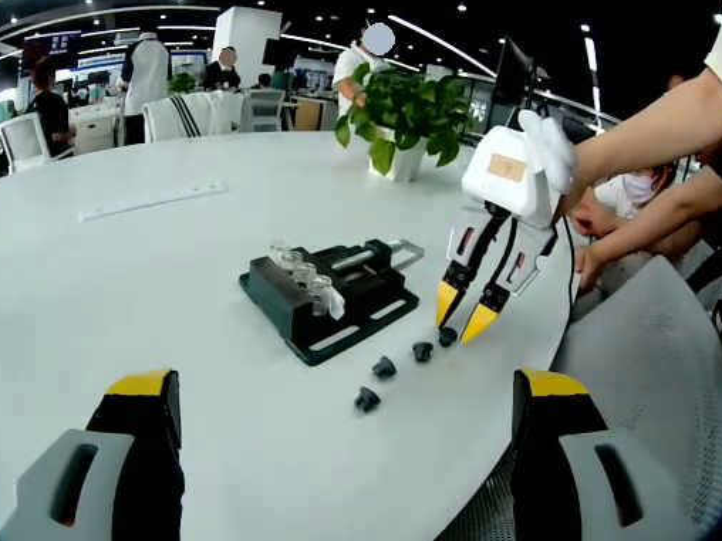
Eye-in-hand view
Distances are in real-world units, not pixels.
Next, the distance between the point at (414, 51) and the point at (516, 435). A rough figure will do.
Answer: about 6.39 metres
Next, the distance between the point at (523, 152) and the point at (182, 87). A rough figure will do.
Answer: about 3.46 metres
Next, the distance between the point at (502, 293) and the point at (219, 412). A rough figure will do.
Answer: about 0.24 metres
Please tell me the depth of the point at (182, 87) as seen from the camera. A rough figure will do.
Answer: about 2.33 metres
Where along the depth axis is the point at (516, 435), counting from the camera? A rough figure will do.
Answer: about 0.08 metres
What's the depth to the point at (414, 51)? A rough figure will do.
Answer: about 4.69 metres
